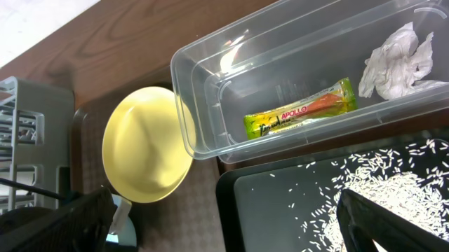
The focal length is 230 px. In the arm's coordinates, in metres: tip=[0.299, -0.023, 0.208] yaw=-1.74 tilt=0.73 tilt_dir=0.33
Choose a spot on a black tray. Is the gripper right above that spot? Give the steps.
Black tray: at (262, 228)
Spot straight below the gripper: (289, 183)
Gap right in the picture ~ -0.035 m
Gap up in the picture ~ -0.059 m
Picture right, in the arm's axes = (cos(yaw), sin(yaw)) = (cos(-1.74), sin(-1.74)) = (-0.168, -0.986)
Picture up, in the arm's axes = (-sin(yaw), cos(yaw)) = (0.986, -0.168)
Move = gap right * picture right + gap up * picture up = -0.035 * (-0.168, -0.986) + (-0.059) * (0.986, -0.168) = (-0.052, 0.044) m
New position = tip + move = (0.299, -0.023) + (-0.052, 0.044) = (0.247, 0.021) m
Distance to move = sqrt((-0.052)**2 + 0.044**2) = 0.068 m
Lined up (within 0.02 m)? 0.068 >= 0.02, so no
